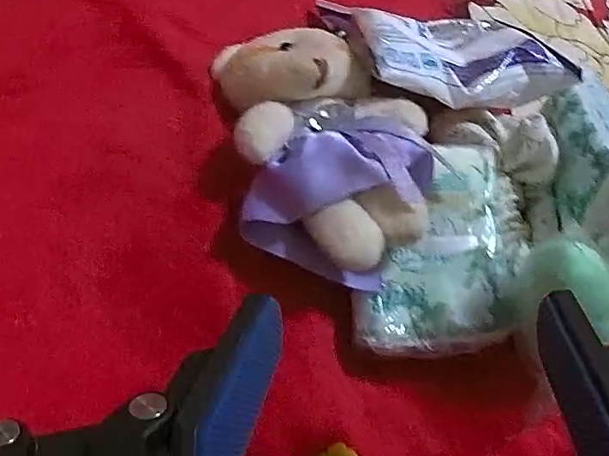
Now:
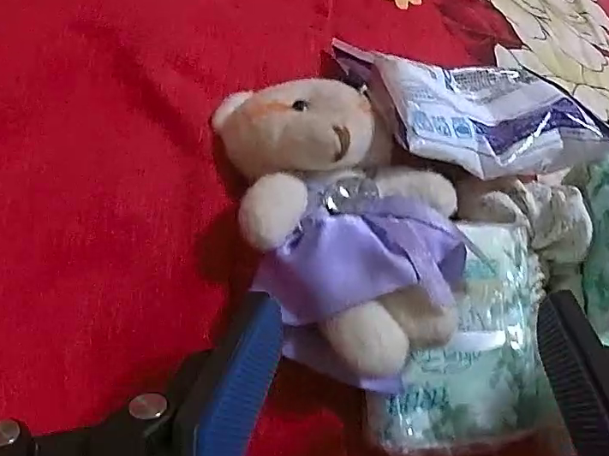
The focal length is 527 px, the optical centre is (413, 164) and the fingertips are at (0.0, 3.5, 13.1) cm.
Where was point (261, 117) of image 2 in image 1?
[252, 58]
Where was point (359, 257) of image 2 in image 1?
[337, 163]
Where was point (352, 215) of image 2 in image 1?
[331, 131]
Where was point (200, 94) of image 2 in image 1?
[198, 48]
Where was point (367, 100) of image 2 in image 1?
[345, 42]
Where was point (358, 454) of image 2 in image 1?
[346, 354]
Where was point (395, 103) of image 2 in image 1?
[368, 42]
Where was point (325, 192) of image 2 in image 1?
[309, 115]
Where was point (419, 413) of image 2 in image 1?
[400, 311]
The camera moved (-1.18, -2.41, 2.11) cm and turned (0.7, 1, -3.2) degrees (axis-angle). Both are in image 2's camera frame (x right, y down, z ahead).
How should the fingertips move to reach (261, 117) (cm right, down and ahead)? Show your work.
In image 1: (252, 58)
Lens distortion: too large to triangulate
Depth ≈ 15.7 cm
Right of the camera ≈ -4.7 cm
Down from the camera ≈ -1.5 cm
Offset = (right, down, depth) - fingertips = (-4.7, -1.5, 15.7) - (0.0, 3.5, 13.1) = (-4.7, -5.0, 2.6) cm
Between the fingers? no
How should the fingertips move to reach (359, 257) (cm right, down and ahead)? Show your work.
In image 1: (337, 163)
Lens distortion: small
Corrected for the turn = (337, 163) rotated by (-0.7, -1, 3.2) degrees = (328, 165)
Parallax in y = 165 - 257 = -92 px
Pixels from centre = 165 - 164 = 1 px
Depth = (focal length × move down - pixels from centre × move ahead) / parallax = (527 × (-2.41) - 1 × 2.11) / (-92) = (-1270.07 - 2.11) / (-92) = -1272.18 / (-92) = 13.8 cm
Right of the camera = (x - centre x) × depth / focal length = (359 - 413) × 13.8 / 527 = -1.4 cm
Down from the camera = (y - centre y) × depth / focal length = (257 - 164) × 13.8 / 527 = 2.4 cm
Offset = (right, down, depth) - fingertips = (-1.4, 2.4, 13.8) - (0.0, 3.5, 13.1) = (-1.4, -1.1, 0.7) cm
Between the fingers? maybe
